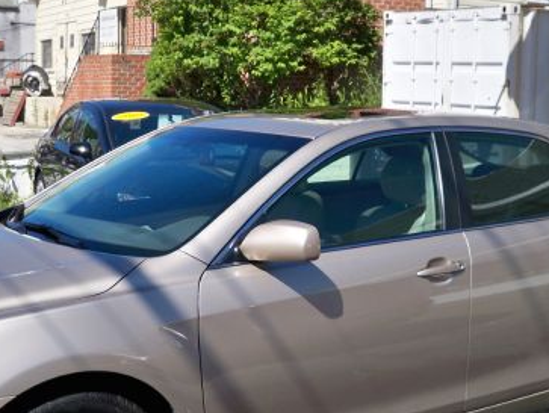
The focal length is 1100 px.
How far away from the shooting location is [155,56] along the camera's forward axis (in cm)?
2149

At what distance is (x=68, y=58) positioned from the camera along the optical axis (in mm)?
34956

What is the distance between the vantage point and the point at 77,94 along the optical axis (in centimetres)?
2687

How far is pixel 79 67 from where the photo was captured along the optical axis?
27.1 m

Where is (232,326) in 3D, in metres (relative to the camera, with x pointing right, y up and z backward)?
(-0.15, -0.43, -3.97)

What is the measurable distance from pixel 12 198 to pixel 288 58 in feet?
29.2

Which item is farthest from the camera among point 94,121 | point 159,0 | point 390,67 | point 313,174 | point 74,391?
point 159,0

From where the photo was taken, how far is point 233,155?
468 cm

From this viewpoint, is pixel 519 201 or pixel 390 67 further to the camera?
pixel 390 67

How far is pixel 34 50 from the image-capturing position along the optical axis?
42100 millimetres

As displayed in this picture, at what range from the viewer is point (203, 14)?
2023cm

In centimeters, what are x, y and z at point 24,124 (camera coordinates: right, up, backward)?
(-775, 254, -3414)

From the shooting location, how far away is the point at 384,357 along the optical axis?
4.35 metres

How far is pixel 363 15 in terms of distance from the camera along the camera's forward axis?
2013cm

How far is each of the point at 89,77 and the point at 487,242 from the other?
22.2 meters

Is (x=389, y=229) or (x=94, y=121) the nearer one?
(x=389, y=229)

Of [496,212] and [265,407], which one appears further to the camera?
[496,212]

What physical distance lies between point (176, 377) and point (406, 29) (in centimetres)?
1330

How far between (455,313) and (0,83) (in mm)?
35008

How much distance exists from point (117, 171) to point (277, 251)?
1.30m

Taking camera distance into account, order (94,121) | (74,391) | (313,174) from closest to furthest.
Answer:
(74,391)
(313,174)
(94,121)

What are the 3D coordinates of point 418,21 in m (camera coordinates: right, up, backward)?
(2.10, 2.70, -16.25)

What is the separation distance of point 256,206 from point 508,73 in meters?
10.9
